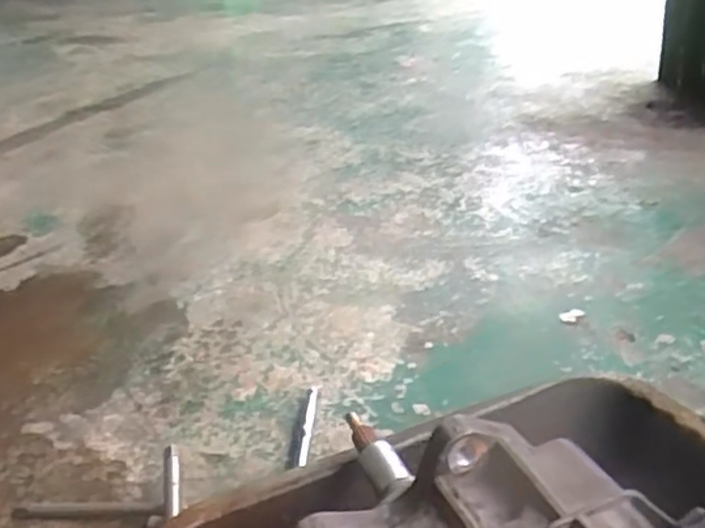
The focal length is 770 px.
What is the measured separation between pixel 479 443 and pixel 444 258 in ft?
2.23

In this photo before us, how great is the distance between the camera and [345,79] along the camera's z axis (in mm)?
2148

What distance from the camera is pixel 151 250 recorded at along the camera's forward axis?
123.1cm

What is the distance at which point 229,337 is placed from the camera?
3.156 ft

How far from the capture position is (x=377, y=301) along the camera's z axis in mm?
1024

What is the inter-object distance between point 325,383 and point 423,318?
0.560ft

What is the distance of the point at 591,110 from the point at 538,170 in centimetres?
38.8

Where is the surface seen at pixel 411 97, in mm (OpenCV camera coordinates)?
(145, -411, 1893)

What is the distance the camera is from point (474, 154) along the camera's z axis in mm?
1483

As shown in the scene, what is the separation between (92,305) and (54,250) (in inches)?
8.58

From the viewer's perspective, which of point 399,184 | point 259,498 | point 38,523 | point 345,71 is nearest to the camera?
point 259,498

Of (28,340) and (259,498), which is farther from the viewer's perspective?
(28,340)

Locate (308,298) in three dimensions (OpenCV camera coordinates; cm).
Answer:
(-6.0, 4.7, 103.8)

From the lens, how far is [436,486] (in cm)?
43.9

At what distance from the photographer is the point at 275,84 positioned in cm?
215.2

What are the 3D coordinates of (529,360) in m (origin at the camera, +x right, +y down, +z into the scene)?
(0.200, 0.109, 0.868)

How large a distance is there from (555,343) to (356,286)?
295 mm

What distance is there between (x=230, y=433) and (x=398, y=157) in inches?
32.73

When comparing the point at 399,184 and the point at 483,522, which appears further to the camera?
the point at 399,184

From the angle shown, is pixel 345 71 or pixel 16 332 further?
pixel 345 71

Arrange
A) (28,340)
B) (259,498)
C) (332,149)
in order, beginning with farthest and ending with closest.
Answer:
(332,149) > (28,340) > (259,498)

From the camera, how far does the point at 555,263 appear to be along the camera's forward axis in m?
1.06

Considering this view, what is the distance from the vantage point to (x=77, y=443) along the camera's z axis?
2.659ft
